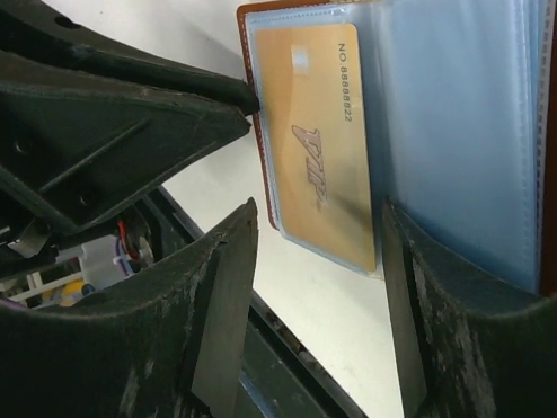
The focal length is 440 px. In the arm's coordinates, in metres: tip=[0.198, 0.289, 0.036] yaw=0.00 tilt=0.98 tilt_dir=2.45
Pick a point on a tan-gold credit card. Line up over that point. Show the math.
Tan-gold credit card: pixel (309, 67)
Spot straight below the gripper: (341, 206)
Offset right in the picture ~ -0.013 m
Offset up in the picture ~ 0.048 m
Picture right, in the arm's axes = (cos(yaw), sin(yaw)) = (cos(0.00), sin(0.00)) = (1.000, 0.000)
Picture up, in the arm's axes = (-sin(yaw), cos(yaw)) = (0.000, 1.000)
Move = offset right * picture right + offset up * picture up = -0.013 * (1.000, 0.000) + 0.048 * (0.000, 1.000) = (-0.013, 0.048) m
Target = tip + move = (0.198, 0.289) + (-0.013, 0.048) = (0.185, 0.337) m
Distance to move = sqrt((-0.013)**2 + 0.048**2) = 0.050 m
Lined up before the move (within 0.02 m)? 0.050 >= 0.02, so no
